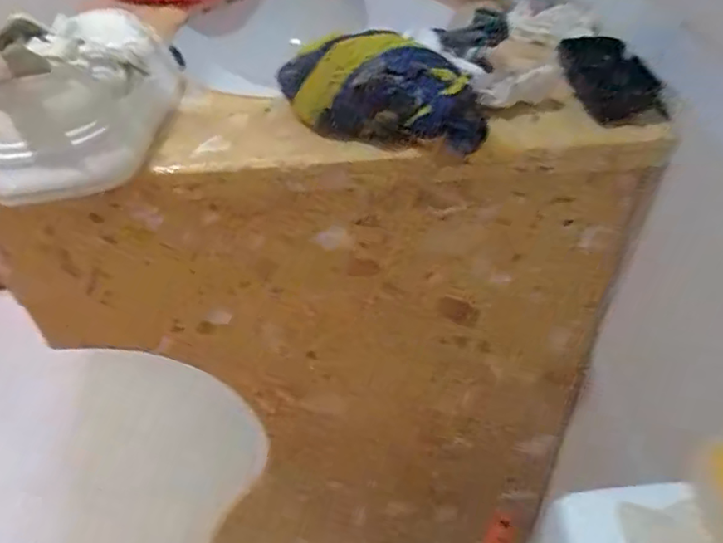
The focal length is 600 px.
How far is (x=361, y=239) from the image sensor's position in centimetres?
51.2

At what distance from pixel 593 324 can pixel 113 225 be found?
18.25 inches

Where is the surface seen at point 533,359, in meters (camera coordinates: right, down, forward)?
(0.184, 0.094, 0.639)

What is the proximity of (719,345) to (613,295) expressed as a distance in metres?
0.10

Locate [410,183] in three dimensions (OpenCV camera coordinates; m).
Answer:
(0.037, -0.067, 0.455)

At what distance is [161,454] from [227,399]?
0.13m

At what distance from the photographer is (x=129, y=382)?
90.0cm

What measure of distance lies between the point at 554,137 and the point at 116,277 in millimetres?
391

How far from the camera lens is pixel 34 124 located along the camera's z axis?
1.214 ft

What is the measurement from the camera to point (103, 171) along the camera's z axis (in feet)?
1.30

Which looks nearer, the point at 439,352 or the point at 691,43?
the point at 439,352

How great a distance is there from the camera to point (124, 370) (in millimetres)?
901

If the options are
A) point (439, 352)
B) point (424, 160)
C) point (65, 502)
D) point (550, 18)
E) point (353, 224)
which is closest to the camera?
point (424, 160)

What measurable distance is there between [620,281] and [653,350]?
8.5cm

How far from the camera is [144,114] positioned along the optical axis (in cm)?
44.7

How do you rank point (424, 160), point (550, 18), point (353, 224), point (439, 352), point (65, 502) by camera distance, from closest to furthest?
point (424, 160)
point (353, 224)
point (550, 18)
point (439, 352)
point (65, 502)

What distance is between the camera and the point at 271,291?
0.56m

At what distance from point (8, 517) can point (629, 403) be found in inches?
32.71

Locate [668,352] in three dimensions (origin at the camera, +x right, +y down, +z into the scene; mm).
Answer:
(302, 80, 588)

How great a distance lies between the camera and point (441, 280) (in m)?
0.56

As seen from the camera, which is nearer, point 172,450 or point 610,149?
point 610,149

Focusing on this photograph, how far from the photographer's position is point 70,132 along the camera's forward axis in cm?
38.1
